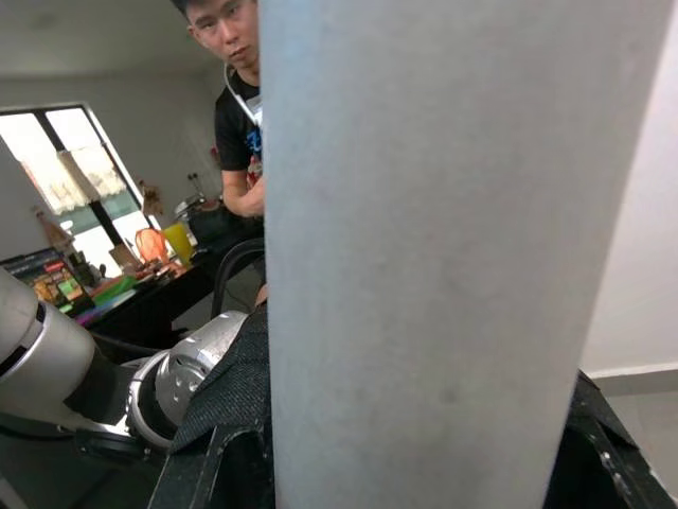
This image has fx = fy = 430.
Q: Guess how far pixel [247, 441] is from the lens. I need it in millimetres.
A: It's roughly 62 millimetres from the lens.
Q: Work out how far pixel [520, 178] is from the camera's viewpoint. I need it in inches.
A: The depth is 1.7 inches.
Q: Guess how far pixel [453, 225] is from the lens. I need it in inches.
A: I'd estimate 1.8 inches.
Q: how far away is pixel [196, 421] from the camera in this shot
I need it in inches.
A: It's about 2.5 inches away.
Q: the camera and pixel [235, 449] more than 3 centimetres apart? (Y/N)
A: Y
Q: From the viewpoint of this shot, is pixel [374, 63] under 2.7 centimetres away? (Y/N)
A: N
